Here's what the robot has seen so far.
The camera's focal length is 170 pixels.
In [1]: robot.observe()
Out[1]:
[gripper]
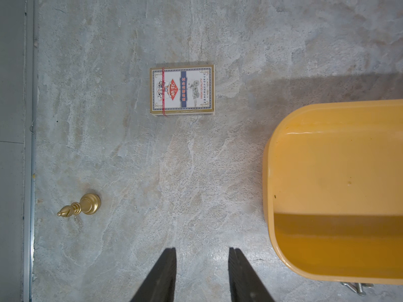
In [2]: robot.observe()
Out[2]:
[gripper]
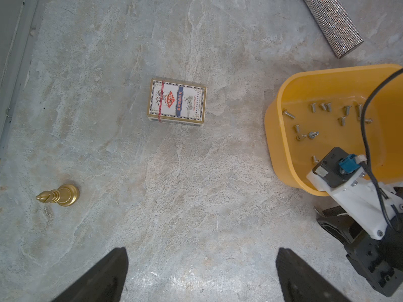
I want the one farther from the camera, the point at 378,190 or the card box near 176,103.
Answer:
The card box near 176,103.
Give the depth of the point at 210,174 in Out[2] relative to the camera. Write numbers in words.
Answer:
Twenty-seven centimetres.
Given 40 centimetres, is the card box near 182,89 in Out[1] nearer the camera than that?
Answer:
Yes.
